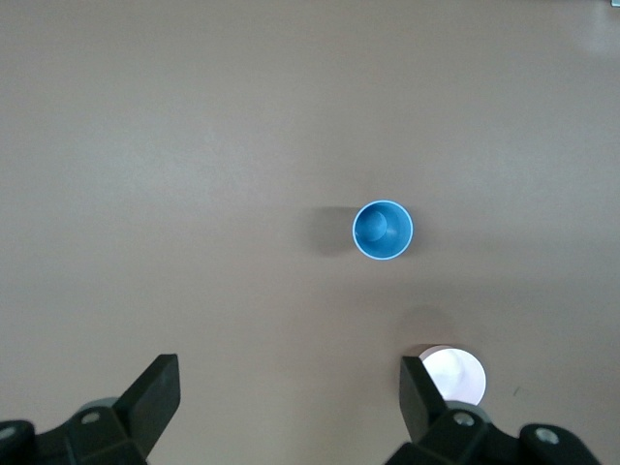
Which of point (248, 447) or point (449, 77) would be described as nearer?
point (449, 77)

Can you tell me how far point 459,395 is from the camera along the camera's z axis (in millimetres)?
641

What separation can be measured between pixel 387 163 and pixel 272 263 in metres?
0.254

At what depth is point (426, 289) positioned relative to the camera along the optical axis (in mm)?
639

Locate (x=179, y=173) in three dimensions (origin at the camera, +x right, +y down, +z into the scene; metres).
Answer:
(-0.219, -0.103, 0.616)

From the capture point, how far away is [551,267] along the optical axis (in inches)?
25.11

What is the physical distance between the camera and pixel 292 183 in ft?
2.035

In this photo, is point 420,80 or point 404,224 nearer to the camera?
point 404,224

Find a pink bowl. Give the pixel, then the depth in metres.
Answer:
(455, 376), 0.642 metres

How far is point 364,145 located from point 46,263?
56.8 cm

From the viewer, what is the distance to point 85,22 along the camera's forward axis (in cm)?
59.3

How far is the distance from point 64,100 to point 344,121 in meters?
0.456

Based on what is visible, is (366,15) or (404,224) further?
(366,15)

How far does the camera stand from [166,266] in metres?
0.630

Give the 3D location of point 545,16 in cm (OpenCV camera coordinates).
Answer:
(37.6, -35.5, 60.1)

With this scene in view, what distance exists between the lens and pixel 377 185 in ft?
2.044

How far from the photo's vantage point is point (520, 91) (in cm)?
61.1

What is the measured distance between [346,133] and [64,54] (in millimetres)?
470
